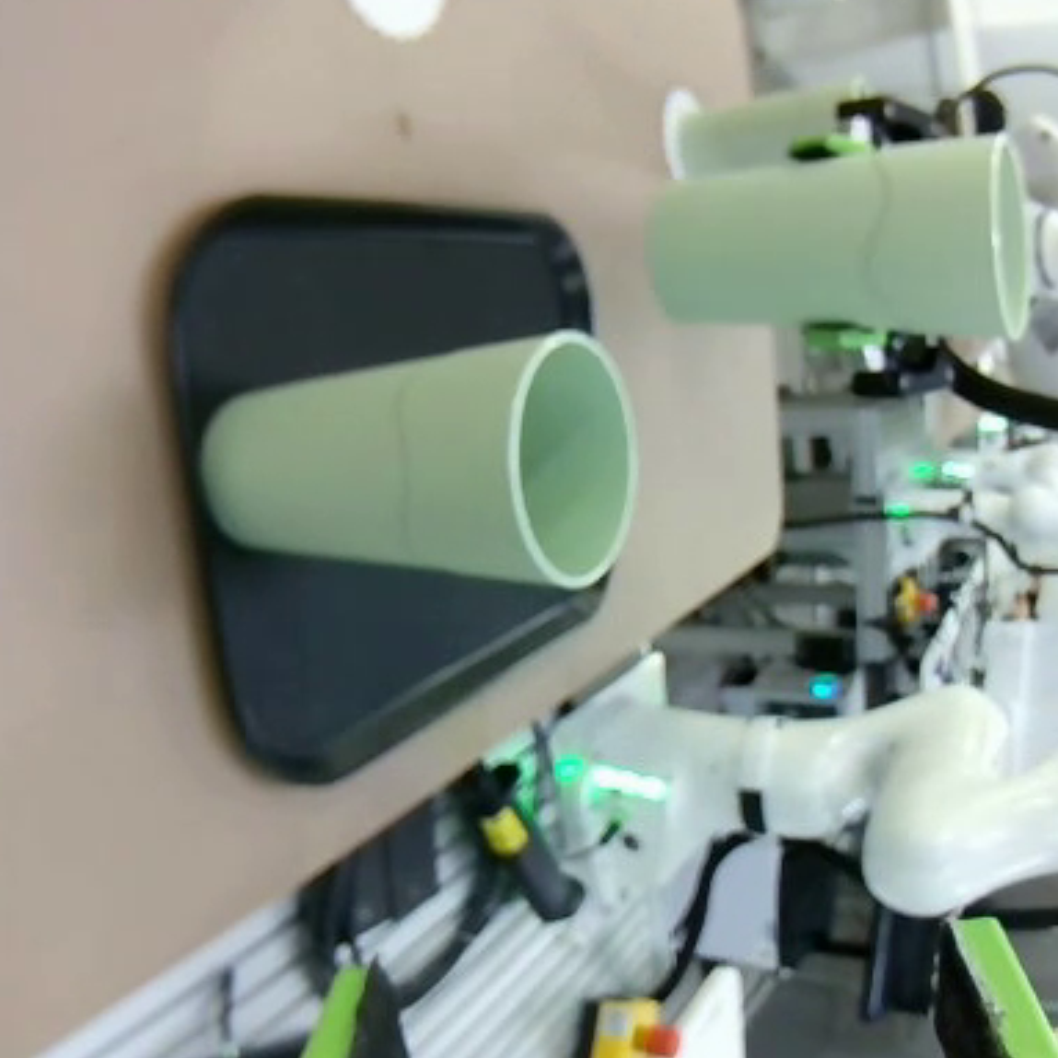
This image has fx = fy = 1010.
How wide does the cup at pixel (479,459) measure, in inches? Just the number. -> 2.9
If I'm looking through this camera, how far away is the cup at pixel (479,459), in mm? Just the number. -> 308
